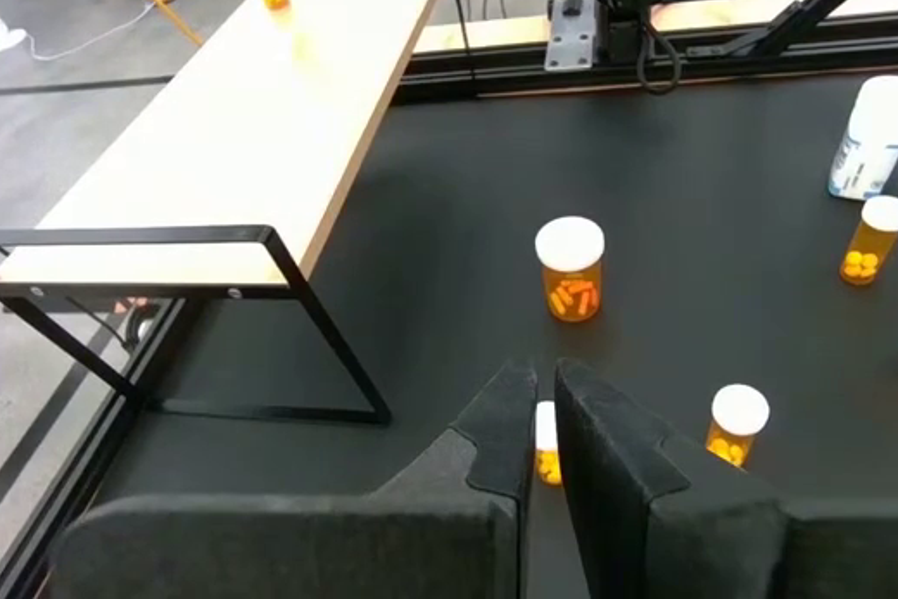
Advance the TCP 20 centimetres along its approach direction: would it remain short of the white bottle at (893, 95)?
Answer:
Yes
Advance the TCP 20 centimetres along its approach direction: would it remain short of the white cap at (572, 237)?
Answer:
Yes
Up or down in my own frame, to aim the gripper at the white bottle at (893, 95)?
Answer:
Move up.
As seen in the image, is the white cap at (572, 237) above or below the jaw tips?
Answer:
In the image, the white cap at (572, 237) is above the jaw tips.
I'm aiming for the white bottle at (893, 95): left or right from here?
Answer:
right
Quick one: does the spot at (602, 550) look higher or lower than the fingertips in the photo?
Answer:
In the photo, the spot at (602, 550) appears lower than the fingertips.
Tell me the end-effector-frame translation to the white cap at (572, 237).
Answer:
Move the gripper 4.4 centimetres right, 3.7 centimetres down and 27.1 centimetres forward.
